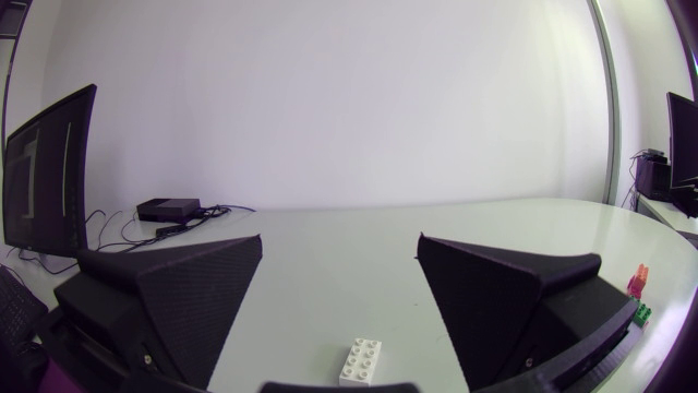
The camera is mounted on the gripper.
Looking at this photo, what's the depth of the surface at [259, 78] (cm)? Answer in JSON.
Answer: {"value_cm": 73.0}
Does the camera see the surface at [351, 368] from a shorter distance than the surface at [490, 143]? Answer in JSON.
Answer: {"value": true}
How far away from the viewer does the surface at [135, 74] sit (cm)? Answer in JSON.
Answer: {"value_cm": 72.3}
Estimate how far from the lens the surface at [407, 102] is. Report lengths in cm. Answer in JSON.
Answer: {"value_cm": 73.3}
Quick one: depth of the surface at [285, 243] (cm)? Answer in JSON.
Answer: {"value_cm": 56.0}
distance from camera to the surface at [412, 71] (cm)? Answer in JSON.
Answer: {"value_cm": 71.2}
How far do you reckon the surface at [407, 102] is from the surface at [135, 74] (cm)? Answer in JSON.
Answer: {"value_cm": 109.5}
